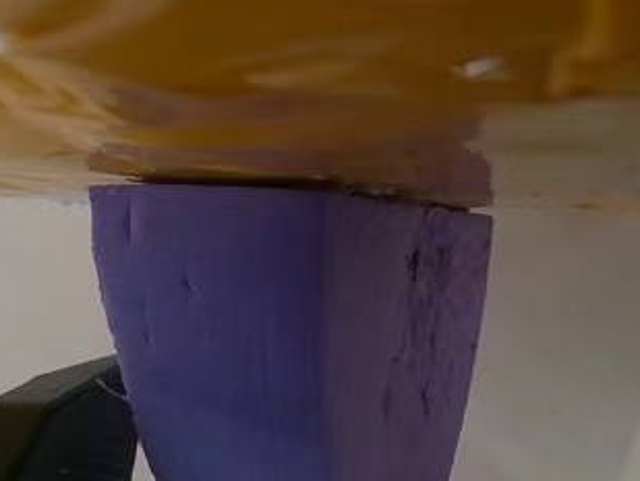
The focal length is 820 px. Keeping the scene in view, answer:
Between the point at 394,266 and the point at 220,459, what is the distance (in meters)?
0.027

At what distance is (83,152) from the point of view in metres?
0.067

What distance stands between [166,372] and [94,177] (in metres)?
0.021

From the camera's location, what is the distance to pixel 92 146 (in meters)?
0.064

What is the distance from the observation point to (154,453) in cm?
8.0

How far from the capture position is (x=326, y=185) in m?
0.074

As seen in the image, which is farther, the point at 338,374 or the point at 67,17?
the point at 338,374

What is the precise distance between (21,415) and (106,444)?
0.042 feet

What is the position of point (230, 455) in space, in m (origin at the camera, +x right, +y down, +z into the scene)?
(-0.008, 0.020, 0.076)

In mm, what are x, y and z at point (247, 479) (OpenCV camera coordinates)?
(-7, 23, 77)

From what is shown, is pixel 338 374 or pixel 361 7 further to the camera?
pixel 338 374

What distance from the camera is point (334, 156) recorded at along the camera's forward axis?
66mm

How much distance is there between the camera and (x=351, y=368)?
0.252ft

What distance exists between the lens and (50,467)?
0.247 feet

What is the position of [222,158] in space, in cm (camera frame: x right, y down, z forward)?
(-0.8, -0.6, 6.5)

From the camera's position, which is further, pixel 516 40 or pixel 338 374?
pixel 338 374

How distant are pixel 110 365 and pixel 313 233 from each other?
37 mm

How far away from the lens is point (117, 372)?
0.092 metres

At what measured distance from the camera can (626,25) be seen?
54 millimetres

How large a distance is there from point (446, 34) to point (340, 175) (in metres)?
0.024

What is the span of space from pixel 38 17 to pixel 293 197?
26mm
